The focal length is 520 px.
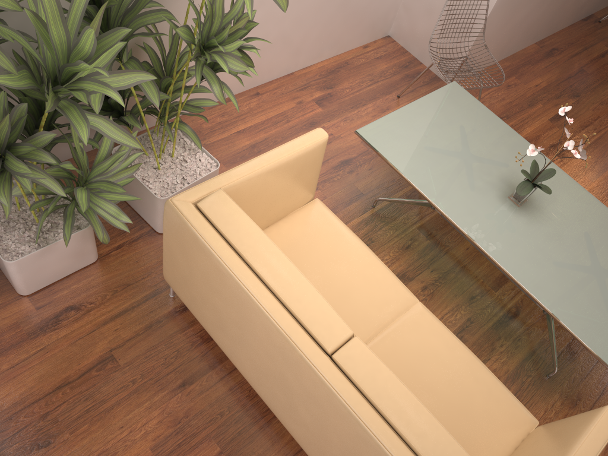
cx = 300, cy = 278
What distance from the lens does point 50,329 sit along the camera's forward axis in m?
2.50

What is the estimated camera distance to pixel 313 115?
3.72 metres

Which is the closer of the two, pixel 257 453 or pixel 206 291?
pixel 206 291

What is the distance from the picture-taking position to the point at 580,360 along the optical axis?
10.2ft

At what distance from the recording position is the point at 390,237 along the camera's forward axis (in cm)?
328

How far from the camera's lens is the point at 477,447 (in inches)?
87.3

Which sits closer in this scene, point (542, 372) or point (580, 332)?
point (580, 332)

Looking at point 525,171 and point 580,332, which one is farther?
point 525,171

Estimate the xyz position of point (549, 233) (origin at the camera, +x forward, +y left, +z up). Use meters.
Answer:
(2.79, -1.33, 0.24)

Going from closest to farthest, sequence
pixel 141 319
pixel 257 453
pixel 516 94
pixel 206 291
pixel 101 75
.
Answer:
1. pixel 101 75
2. pixel 206 291
3. pixel 257 453
4. pixel 141 319
5. pixel 516 94

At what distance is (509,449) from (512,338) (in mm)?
969

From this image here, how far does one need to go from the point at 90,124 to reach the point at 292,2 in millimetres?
2116

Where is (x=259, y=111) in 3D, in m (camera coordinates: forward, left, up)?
(3.62, 0.28, 1.16)

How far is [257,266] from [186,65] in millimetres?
1045

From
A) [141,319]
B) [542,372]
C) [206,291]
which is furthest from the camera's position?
[542,372]

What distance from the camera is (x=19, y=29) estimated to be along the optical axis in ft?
7.55

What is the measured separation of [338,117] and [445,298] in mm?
1554

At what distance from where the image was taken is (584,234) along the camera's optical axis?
2.84 meters

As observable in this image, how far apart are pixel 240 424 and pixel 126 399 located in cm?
54

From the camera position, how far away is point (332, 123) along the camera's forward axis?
3717mm

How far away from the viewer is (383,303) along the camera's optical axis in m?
2.49

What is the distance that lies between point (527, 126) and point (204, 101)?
2741 millimetres

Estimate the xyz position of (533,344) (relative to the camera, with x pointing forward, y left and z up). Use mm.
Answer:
(3084, -1373, -387)
